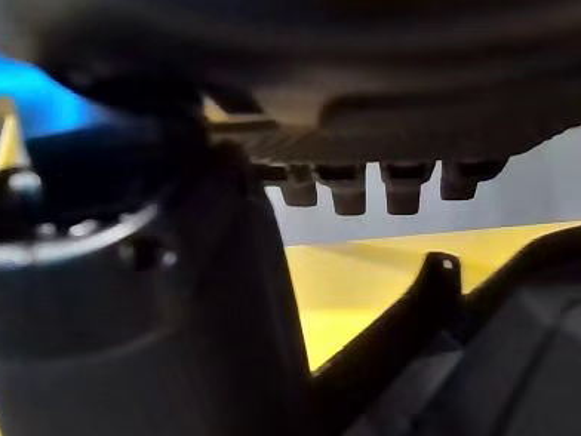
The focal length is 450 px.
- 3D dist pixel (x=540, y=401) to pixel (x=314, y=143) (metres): 0.100
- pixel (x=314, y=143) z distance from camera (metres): 0.068
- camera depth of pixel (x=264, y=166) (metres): 0.082
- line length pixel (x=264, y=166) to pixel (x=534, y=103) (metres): 0.044
